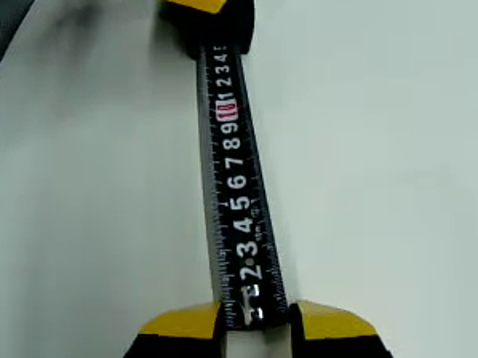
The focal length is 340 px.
What's the camera's distance to the tape measure (cm)? Round it. Tell me briefly. Answer: Estimated at 13 centimeters.
Does the tape measure measure wider than 1 centimeter across? Yes or no? Answer: yes
